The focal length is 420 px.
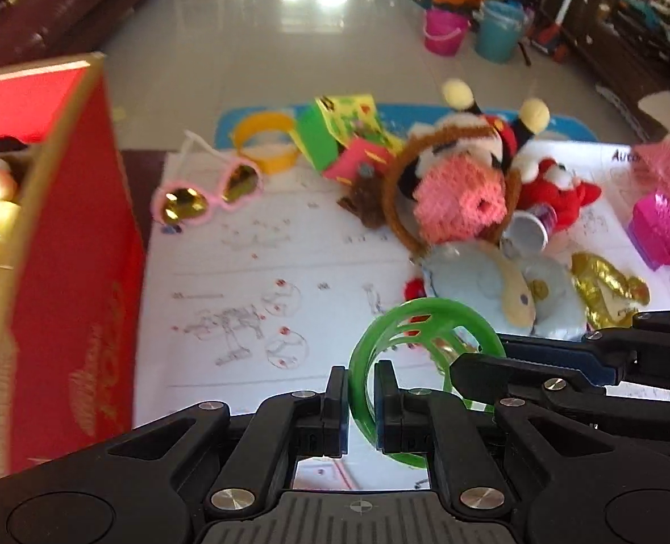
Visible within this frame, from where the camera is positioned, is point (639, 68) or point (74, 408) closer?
point (74, 408)

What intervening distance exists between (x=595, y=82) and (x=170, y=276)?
225.4 centimetres

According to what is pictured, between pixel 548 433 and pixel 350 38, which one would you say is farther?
pixel 350 38

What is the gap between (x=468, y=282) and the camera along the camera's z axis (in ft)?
1.002

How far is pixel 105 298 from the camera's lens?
303mm

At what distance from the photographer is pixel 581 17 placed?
160.2 centimetres

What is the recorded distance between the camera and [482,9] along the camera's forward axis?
155.9 centimetres

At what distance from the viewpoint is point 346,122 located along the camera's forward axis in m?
0.429

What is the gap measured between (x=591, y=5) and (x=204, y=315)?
2.241 metres

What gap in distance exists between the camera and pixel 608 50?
4.828ft

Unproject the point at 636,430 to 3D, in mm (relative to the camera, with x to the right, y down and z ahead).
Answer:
(80, 43, 87)

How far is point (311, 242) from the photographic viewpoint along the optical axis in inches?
16.42

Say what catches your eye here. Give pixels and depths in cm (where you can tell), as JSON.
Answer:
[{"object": "red cardboard box", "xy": [74, 252], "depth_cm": 23.3}, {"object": "green slotted plastic cup", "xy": [413, 337]}, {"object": "white instruction sheet", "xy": [283, 252], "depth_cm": 40.9}]

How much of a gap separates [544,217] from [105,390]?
418 mm

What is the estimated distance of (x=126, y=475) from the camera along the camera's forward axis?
0.063 m

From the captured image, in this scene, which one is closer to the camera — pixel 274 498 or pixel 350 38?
pixel 274 498

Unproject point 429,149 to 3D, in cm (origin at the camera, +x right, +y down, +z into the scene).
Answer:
(9.3, -12.3, 40.5)

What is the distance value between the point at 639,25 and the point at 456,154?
180.9 centimetres
